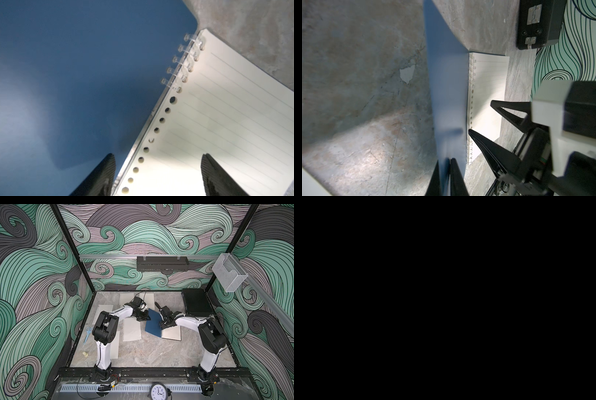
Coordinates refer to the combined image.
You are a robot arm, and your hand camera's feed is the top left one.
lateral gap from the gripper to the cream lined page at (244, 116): 8.6 cm to the right
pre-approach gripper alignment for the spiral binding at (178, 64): 2.0 cm to the right / 5.9 cm up
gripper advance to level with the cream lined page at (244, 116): 3.7 cm
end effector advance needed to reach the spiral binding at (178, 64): 4.4 cm
